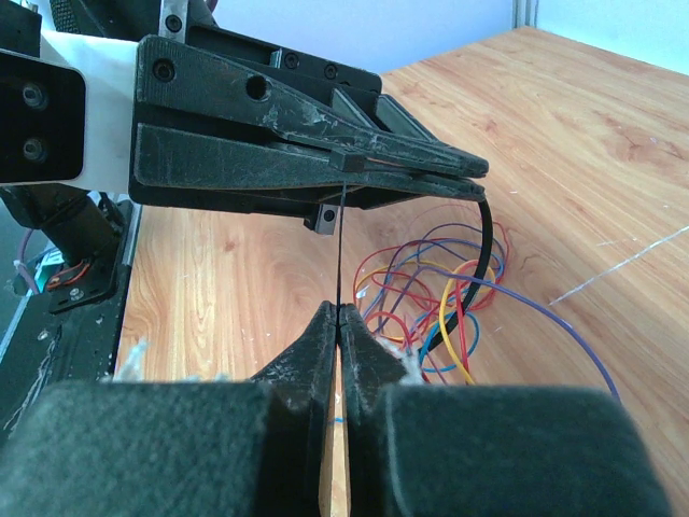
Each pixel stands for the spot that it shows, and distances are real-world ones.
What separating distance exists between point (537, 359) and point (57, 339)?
43.5cm

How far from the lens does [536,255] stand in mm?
353

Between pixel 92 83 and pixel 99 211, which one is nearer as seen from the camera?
pixel 92 83

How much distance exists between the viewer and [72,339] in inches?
16.15

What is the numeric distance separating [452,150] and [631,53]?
65.6 centimetres

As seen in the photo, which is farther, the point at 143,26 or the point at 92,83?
the point at 143,26

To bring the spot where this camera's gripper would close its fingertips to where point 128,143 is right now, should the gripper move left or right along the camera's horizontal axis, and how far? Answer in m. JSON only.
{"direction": "left", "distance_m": 0.070}

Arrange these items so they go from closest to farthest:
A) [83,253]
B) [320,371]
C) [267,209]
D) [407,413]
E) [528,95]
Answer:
1. [407,413]
2. [320,371]
3. [267,209]
4. [83,253]
5. [528,95]

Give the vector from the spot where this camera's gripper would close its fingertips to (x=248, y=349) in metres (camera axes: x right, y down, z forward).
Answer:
(-0.071, 0.058, 0.200)

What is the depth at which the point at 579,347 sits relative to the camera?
0.285 m

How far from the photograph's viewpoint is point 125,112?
14.6 cm

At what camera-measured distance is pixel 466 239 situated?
1.271 feet

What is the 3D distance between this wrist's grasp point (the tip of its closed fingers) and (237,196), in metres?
0.065

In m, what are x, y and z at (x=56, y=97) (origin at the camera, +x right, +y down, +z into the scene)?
(-0.093, -0.052, 0.135)

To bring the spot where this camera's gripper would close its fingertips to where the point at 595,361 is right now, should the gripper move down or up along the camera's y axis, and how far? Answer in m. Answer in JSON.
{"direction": "down", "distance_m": 0.050}

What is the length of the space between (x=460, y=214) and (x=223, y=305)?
246mm

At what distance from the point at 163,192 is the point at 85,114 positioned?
36mm

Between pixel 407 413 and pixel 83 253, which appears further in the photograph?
pixel 83 253

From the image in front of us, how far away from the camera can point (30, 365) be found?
393mm

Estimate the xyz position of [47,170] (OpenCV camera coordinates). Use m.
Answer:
(-0.098, -0.028, 0.138)

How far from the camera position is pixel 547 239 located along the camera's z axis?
364mm

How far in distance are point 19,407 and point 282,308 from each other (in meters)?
0.240

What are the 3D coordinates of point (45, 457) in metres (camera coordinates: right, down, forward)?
(-0.022, 0.015, 0.031)

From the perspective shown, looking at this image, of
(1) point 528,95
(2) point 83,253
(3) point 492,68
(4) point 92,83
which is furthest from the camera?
(3) point 492,68

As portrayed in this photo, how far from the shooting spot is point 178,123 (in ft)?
0.464

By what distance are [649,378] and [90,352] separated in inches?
17.74

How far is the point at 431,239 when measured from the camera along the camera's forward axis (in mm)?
397
